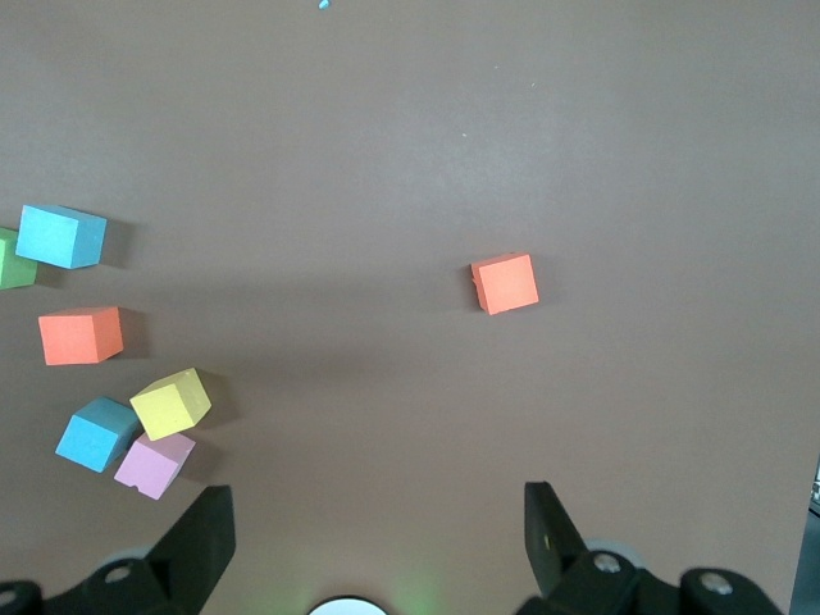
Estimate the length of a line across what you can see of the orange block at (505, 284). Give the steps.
Physical size ~ 6.4 cm
Edges: (498, 256), (511, 308)
Size in pixels = sqrt((511 - 498)**2 + (308 - 256)**2) = 54 px
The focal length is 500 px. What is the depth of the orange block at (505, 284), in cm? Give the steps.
Distance = focal length * physical size / size in pixels = 500 * 6.4 / 54 = 59.3 cm
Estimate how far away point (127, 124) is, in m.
0.592
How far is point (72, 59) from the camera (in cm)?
57.5
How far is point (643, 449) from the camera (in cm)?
69.8
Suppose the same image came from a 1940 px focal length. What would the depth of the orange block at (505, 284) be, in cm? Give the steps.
Distance = focal length * physical size / size in pixels = 1940 * 6.4 / 54 = 229.9 cm
